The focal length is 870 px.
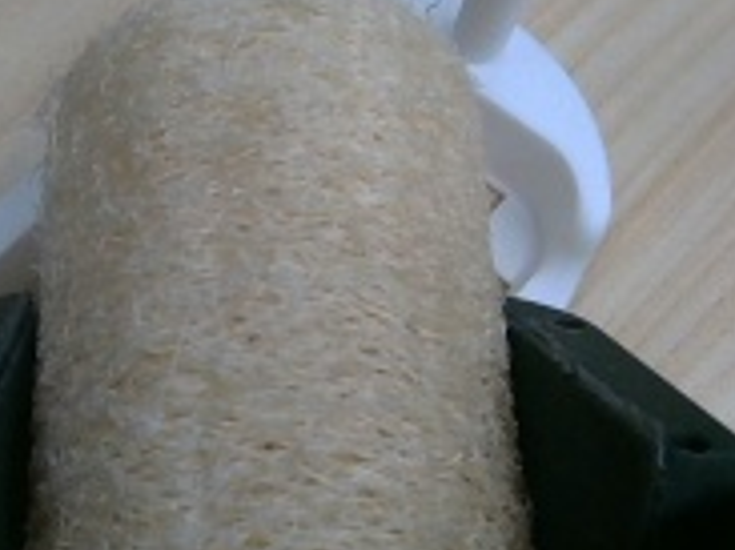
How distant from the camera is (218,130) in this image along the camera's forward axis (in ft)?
0.222

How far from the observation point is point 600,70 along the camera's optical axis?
0.152 metres

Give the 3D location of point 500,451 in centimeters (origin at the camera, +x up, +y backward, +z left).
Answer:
(-1.4, -7.4, -1.0)

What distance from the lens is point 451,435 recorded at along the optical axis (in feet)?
0.218

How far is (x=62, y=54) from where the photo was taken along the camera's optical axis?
13.7 centimetres

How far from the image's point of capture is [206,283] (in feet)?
0.206

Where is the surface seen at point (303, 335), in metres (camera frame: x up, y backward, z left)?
(-0.004, -0.062, 0.005)

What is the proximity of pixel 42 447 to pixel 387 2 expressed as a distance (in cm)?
4.8

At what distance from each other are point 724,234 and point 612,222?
0.054 feet

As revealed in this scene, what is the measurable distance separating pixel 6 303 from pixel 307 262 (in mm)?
38

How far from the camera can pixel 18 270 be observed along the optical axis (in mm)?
102

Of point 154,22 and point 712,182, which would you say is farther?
point 712,182

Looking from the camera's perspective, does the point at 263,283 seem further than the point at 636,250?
No

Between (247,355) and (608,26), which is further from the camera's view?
(608,26)

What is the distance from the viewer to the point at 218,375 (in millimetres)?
60

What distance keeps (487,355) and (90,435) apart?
34 mm

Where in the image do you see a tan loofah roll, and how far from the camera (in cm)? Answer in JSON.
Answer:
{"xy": [275, 383], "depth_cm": 6.0}

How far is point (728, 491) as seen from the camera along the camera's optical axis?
0.072 m
